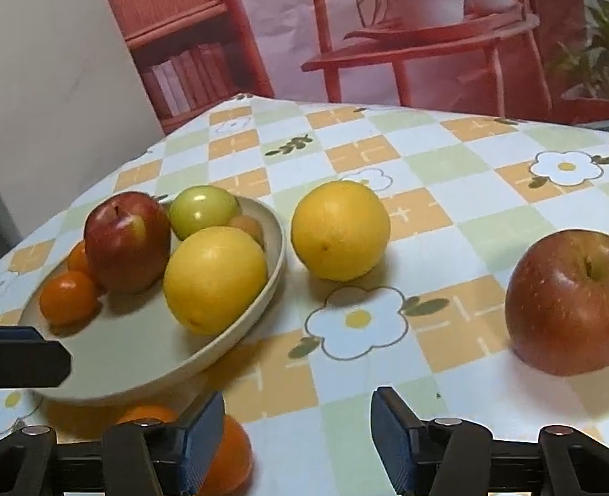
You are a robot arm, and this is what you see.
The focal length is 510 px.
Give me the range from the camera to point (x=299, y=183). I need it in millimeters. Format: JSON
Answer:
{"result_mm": 417}
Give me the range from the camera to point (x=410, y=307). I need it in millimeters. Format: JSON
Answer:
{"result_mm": 268}
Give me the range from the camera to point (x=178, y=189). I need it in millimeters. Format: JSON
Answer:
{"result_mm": 474}
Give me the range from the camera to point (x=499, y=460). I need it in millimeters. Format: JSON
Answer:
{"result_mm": 85}
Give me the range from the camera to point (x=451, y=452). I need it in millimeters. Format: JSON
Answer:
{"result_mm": 83}
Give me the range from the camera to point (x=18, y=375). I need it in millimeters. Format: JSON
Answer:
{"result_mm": 166}
